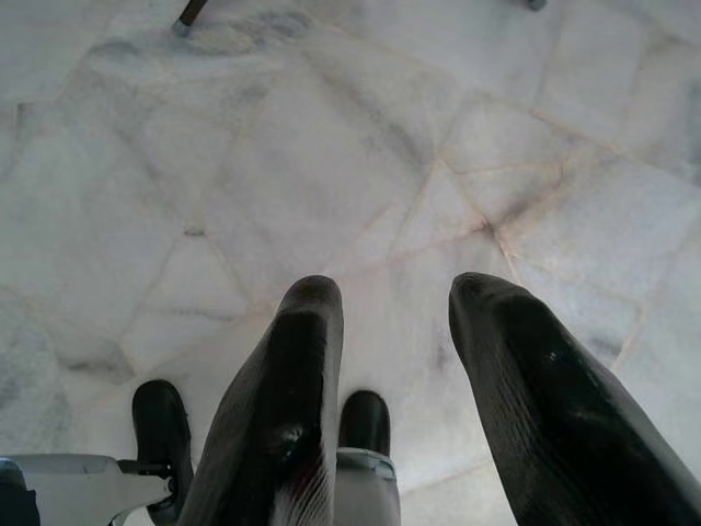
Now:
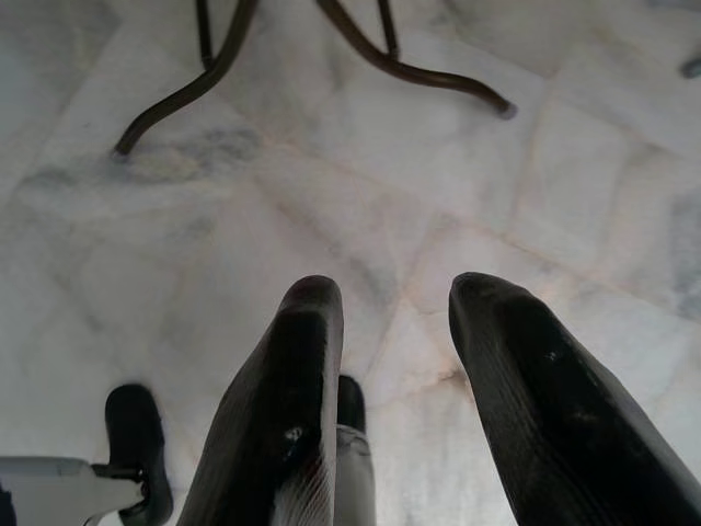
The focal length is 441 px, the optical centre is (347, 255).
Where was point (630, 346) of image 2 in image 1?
[647, 209]
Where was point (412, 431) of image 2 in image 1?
[444, 274]
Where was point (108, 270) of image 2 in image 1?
[168, 127]
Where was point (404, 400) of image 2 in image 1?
[438, 247]
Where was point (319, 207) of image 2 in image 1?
[362, 80]
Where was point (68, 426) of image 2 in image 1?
[128, 260]
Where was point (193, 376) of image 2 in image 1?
[243, 220]
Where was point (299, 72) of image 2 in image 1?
out of view
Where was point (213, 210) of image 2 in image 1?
[265, 79]
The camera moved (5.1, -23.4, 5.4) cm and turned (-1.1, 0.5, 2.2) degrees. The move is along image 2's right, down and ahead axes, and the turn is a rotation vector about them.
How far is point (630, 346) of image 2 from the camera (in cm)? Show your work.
In image 1: (647, 209)
Lens distortion: small
Without the rotation = (647, 209) rotated by (1.1, -0.5, -2.2) degrees = (640, 189)
Parallax in y = 189 - 346 = -157 px
Pixels from centre = 189 - 255 = -66 px
Depth = (focal length * move down - pixels from centre * move ahead) / parallax = (441 * (-23.4) - (-66) * 5.4) / (-157) = (-10319.4 - (-356.4)) / (-157) = -9963 / (-157) = 63.5 cm
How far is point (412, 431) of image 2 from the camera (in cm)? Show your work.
In image 1: (444, 274)
Lens distortion: small
Without the rotation = (444, 274) rotated by (1.1, -0.5, -2.2) degrees = (440, 262)
Parallax in y = 262 - 431 = -169 px
Pixels from centre = 262 - 255 = 7 px
Depth = (focal length * move down - pixels from centre * move ahead) / parallax = (441 * (-23.4) - 7 * 5.4) / (-169) = (-10319.4 - 37.8) / (-169) = -10357.2 / (-169) = 61.3 cm
